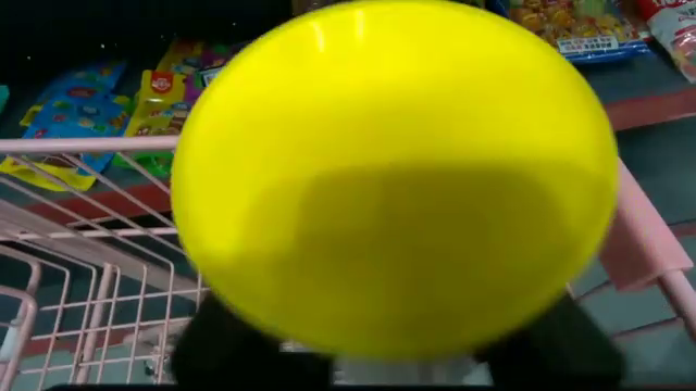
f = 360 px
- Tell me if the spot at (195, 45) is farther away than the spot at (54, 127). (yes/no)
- Yes
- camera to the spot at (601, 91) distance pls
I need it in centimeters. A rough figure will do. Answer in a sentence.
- The distance between the camera and the spot at (601, 91) comes out to 43 cm.
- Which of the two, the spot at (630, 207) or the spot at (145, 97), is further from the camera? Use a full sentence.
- Of the spot at (630, 207) and the spot at (145, 97), the one farther from the camera is the spot at (145, 97).
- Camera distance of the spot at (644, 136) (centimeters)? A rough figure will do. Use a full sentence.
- The distance between the lens and the spot at (644, 136) is 88 cm.
